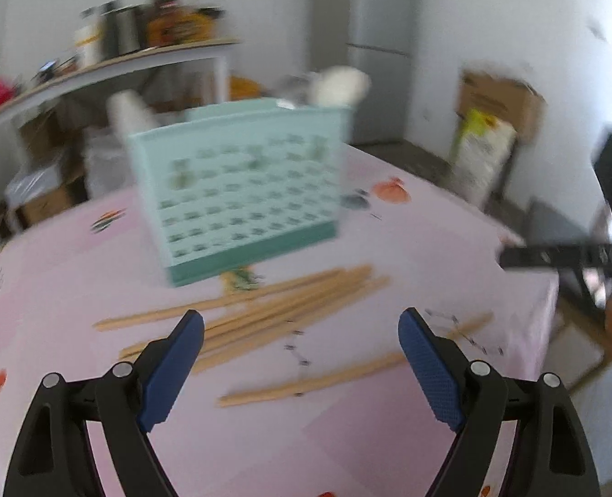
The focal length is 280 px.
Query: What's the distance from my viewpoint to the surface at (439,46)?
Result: 58.8 in.
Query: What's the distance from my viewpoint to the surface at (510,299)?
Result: 9.1 in.
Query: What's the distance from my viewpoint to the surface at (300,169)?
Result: 9.3 in.
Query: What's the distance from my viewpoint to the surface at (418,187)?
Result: 16.7 in.
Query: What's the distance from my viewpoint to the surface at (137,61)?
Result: 22.3 in.
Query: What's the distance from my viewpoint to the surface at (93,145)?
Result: 35.3 in.
